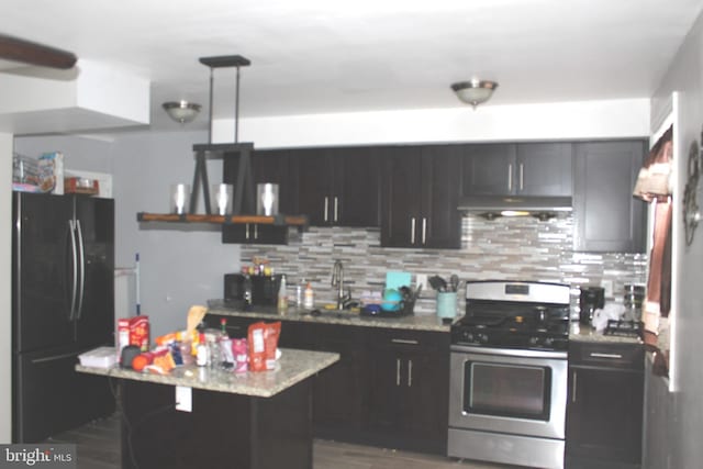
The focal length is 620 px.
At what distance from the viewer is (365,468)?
4062mm

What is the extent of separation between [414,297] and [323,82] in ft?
6.14

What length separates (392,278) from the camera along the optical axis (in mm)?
4922

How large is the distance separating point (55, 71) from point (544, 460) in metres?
3.66

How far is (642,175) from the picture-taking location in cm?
346

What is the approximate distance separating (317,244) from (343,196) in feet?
1.99

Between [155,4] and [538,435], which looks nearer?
[155,4]

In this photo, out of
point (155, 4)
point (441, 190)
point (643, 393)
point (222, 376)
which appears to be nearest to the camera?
point (155, 4)

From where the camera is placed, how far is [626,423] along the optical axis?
3863 mm

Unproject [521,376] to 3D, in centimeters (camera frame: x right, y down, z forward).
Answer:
(109, 91, 400)

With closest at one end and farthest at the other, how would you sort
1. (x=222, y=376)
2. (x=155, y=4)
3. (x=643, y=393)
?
1. (x=155, y=4)
2. (x=222, y=376)
3. (x=643, y=393)

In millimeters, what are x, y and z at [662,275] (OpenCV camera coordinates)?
(1541, 201, 3084)

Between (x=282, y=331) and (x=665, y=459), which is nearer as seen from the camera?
(x=665, y=459)

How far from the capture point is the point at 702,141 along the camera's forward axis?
90.4 inches

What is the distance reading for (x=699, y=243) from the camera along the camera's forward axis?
238 cm

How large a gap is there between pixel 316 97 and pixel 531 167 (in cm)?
155

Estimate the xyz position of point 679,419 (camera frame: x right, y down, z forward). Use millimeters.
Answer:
(1439, 810, 2736)

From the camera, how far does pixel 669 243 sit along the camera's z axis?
3090 millimetres

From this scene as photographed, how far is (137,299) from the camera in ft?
19.1

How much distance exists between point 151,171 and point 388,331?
2844 millimetres

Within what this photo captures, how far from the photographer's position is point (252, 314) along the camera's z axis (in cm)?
471

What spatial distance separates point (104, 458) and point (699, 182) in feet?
12.6

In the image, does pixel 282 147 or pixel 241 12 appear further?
pixel 282 147
